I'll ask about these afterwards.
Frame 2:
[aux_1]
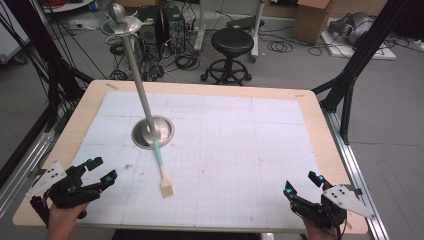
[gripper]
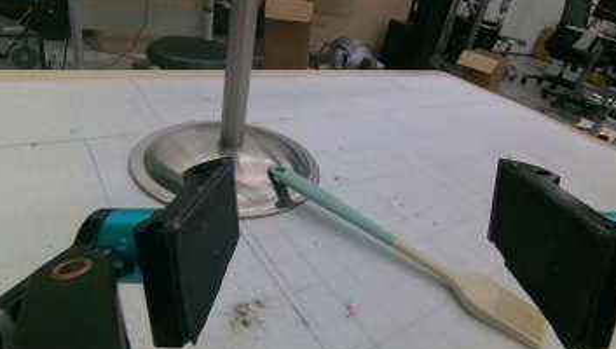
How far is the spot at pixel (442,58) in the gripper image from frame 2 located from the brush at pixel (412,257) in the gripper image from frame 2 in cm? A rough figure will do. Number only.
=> 431
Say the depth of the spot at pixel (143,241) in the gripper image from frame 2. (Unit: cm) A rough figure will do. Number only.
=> 7
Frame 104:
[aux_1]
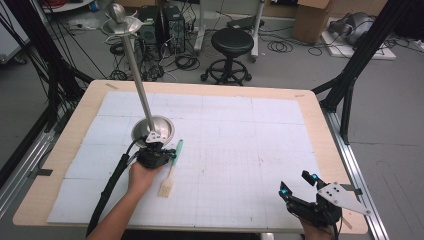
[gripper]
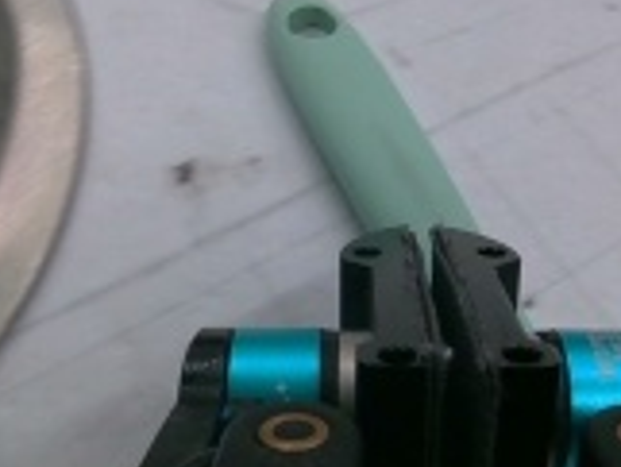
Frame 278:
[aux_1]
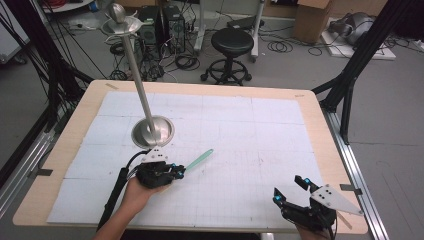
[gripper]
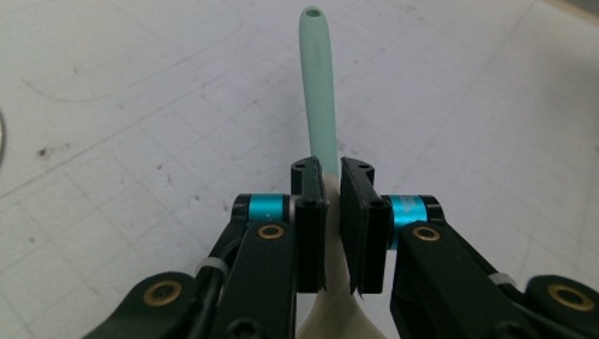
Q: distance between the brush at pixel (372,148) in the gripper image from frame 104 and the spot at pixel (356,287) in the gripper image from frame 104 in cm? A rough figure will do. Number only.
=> 4
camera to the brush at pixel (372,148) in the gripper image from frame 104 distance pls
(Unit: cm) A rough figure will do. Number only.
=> 12
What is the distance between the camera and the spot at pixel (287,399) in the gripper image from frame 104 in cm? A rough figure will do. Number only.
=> 8
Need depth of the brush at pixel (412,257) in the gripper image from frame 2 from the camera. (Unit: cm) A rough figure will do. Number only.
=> 25
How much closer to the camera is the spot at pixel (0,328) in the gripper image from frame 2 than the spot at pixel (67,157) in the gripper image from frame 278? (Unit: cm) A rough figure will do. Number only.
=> 8
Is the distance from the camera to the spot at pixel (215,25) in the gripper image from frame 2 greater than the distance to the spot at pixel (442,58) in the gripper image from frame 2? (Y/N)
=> N
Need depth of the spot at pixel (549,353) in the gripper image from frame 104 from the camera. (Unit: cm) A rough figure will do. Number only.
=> 7
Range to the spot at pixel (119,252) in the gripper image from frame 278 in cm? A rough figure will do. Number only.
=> 13
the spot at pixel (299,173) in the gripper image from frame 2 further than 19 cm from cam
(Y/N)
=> Y
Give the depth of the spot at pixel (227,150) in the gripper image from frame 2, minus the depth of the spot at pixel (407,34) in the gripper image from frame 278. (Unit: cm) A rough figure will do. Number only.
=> 4
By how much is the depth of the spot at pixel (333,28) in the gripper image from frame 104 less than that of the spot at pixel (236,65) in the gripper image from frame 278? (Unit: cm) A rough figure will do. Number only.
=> 6
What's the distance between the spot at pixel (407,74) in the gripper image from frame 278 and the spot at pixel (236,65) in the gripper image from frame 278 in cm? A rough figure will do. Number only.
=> 13
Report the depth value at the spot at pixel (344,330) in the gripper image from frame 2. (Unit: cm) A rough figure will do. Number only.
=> 20
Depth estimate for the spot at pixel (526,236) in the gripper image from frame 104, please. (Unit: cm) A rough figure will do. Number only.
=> 13
